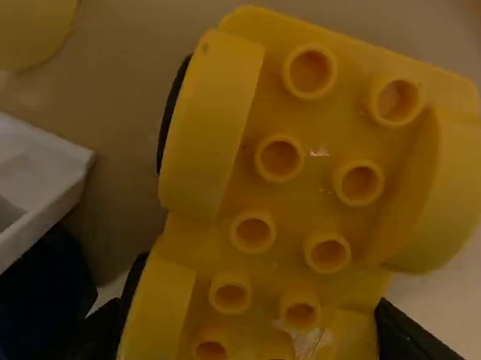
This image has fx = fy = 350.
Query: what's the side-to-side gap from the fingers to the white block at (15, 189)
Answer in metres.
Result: 0.048 metres left
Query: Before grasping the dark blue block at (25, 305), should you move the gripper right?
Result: no
